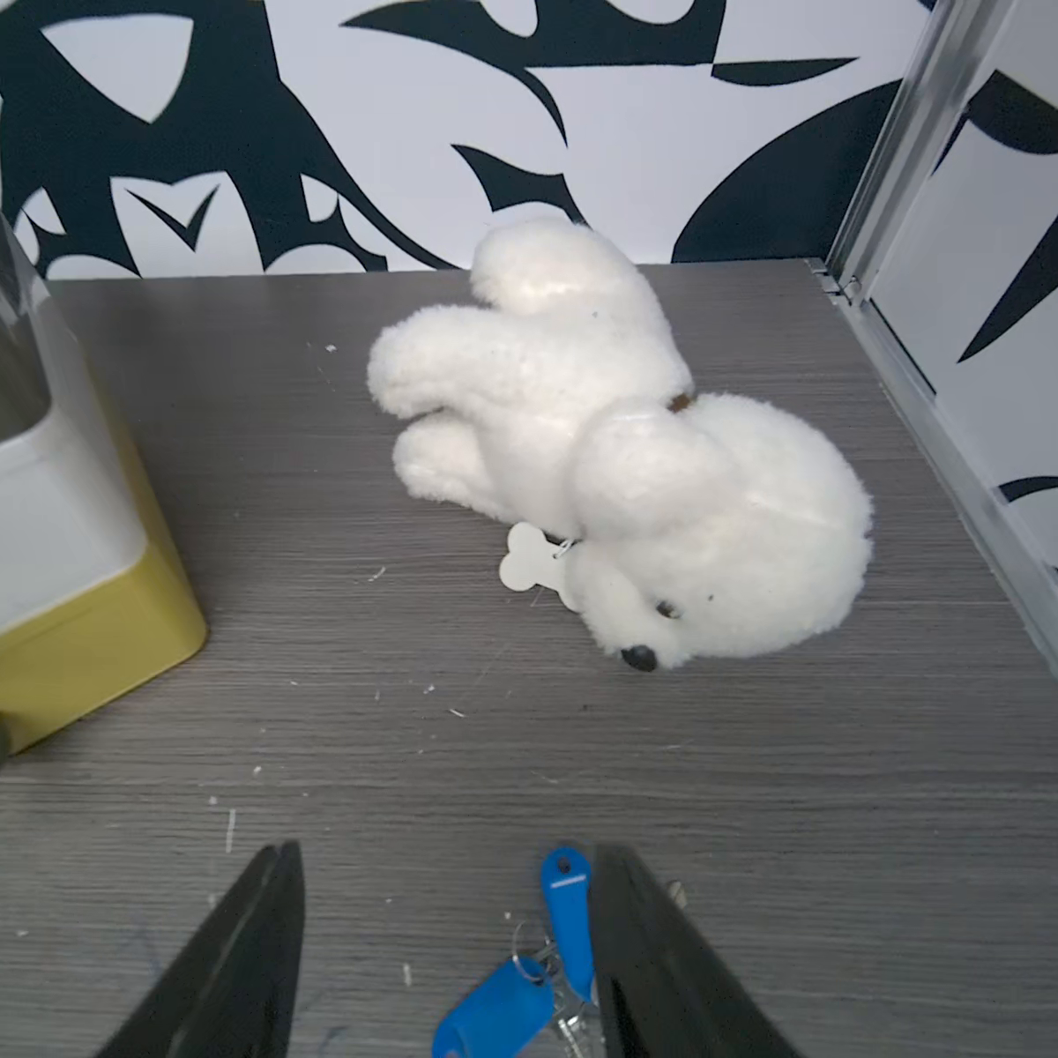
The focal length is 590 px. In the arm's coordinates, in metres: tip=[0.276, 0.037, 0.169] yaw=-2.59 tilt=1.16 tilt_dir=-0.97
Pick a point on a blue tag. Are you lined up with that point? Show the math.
Blue tag: pixel (566, 872)
Where the gripper would land if it went straight down: (501, 980)
Error right in the picture ≈ 0.027 m
Error up in the picture ≈ 0.033 m
Picture right, in the arm's axes = (cos(yaw), sin(yaw)) = (cos(-2.59), sin(-2.59)) = (-0.852, -0.524)
Picture up, in the arm's axes = (-sin(yaw), cos(yaw)) = (0.524, -0.852)
Move = error right × picture right + error up × picture up = 0.027 × (-0.852, -0.524) + 0.033 × (0.524, -0.852) = (-0.006, -0.042) m
New position = tip + move = (0.276, 0.037) + (-0.006, -0.042) = (0.270, -0.005) m
Length of the move = √((-0.006)² + (-0.042)²) = 0.042 m
Lined up (within 0.02 m)? 0.042 ≥ 0.02, so no
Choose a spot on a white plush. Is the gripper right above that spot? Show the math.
White plush: pixel (712, 504)
Where the gripper would land if it went straight down: (501, 980)
Error right in the picture ≈ 0.084 m
Error up in the picture ≈ 0.122 m
Picture right, in the arm's axes = (cos(yaw), sin(yaw)) = (cos(-2.59), sin(-2.59)) = (-0.852, -0.524)
Picture up, in the arm's axes = (-sin(yaw), cos(yaw)) = (0.524, -0.852)
Move = error right × picture right + error up × picture up = 0.084 × (-0.852, -0.524) + 0.122 × (0.524, -0.852) = (-0.008, -0.148) m
New position = tip + move = (0.276, 0.037) + (-0.008, -0.148) = (0.268, -0.111) m
Length of the move = √((-0.008)² + (-0.148)²) = 0.148 m
Lined up (within 0.02 m)? 0.148 ≥ 0.02, so no
